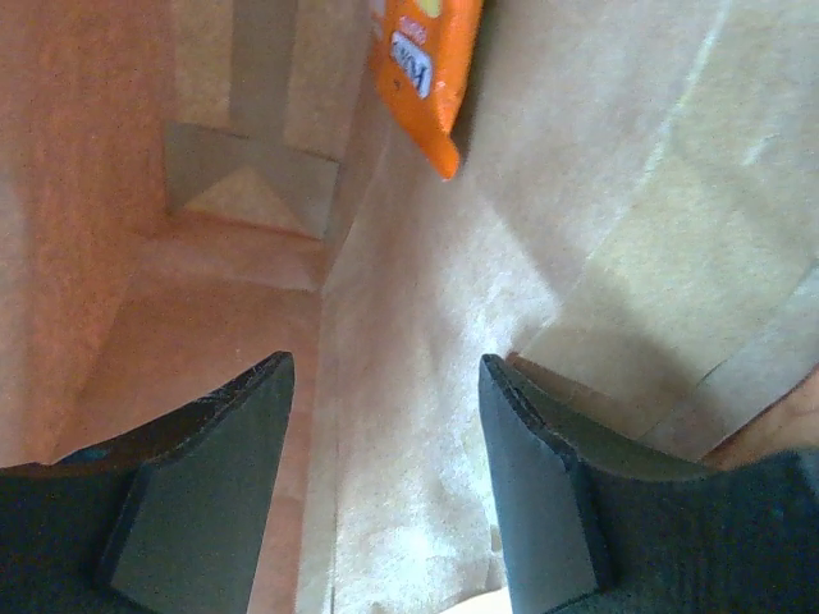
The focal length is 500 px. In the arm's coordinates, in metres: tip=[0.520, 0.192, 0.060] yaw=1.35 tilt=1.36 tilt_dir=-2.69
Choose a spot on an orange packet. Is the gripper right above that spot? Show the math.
Orange packet: at (422, 37)
Where the gripper would land: (482, 365)
Gap right in the image: about -0.015 m
Gap up in the image: about 0.110 m
Image right, in the arm's axes = (cos(yaw), sin(yaw)) = (cos(1.35), sin(1.35)) = (0.219, 0.976)
Image up, in the arm's axes = (-sin(yaw), cos(yaw)) = (-0.976, 0.219)
Move = gap right * image right + gap up * image up = -0.015 * (0.219, 0.976) + 0.110 * (-0.976, 0.219) = (-0.111, 0.009) m
New position = tip + move = (0.520, 0.192) + (-0.111, 0.009) = (0.409, 0.201) m
Length of the move = sqrt((-0.111)^2 + 0.009^2) = 0.111 m
Lined up (within 0.02 m)? 0.111 >= 0.02, so no
